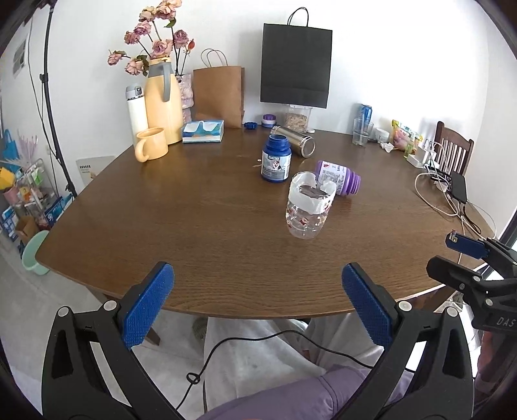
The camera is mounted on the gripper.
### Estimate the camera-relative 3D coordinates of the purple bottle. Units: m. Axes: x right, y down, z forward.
(0.169, -0.056, 0.379)

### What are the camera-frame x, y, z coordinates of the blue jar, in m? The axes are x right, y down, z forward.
(0.039, -0.097, 0.405)

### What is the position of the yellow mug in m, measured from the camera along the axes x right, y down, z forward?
(-0.302, -0.176, 0.493)

